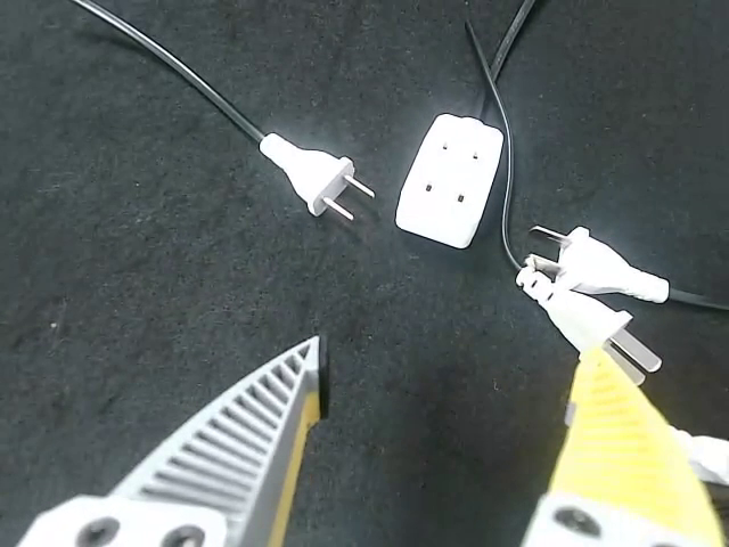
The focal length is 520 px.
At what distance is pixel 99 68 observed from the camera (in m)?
0.234

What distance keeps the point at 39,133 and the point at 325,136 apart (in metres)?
0.122

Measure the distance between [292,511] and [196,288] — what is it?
85 millimetres

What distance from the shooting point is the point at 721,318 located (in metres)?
0.189

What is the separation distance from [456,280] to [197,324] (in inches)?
3.81

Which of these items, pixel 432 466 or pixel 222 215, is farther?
pixel 222 215

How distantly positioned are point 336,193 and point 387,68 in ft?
0.227

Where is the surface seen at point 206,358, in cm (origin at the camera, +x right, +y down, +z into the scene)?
(-5.2, 3.2, 18.5)

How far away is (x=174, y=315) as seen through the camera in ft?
0.626

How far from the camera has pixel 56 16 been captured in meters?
0.246

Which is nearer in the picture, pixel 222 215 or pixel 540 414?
pixel 540 414

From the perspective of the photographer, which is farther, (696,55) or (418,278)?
(696,55)

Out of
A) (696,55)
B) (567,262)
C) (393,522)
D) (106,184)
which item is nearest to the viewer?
(393,522)

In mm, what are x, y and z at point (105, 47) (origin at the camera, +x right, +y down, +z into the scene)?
(-113, -101, 238)

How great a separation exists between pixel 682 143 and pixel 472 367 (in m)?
0.134

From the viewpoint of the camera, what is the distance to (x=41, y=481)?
170 millimetres

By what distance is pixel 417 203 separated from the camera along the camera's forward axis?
18.4 centimetres

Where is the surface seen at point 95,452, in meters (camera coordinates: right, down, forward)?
(-0.086, 0.062, 0.173)

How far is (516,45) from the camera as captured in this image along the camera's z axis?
0.237 meters

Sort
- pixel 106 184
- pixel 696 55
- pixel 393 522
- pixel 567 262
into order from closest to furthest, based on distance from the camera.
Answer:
pixel 393 522, pixel 567 262, pixel 106 184, pixel 696 55

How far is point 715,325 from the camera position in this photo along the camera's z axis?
7.39 inches

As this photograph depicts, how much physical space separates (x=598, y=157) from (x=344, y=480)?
16.1 cm

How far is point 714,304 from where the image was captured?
18.9cm
